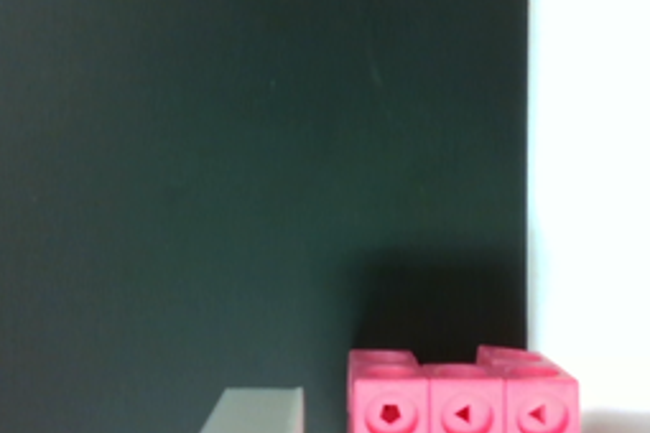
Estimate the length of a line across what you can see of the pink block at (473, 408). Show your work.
True size ~ 1.9 cm
Edges: (432, 408), (503, 408)
Size in pixels = 503 - 432 = 71 px
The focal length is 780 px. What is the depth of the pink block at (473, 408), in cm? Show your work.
Distance from the camera = focal length * true size / size in pixels = 780 * 1.9 / 71 = 20.9 cm
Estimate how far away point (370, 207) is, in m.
0.242
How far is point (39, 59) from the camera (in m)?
0.238
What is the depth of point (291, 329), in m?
0.243
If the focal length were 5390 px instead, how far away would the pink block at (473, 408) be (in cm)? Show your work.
Distance from the camera = focal length * true size / size in pixels = 5390 * 1.9 / 71 = 144.2 cm
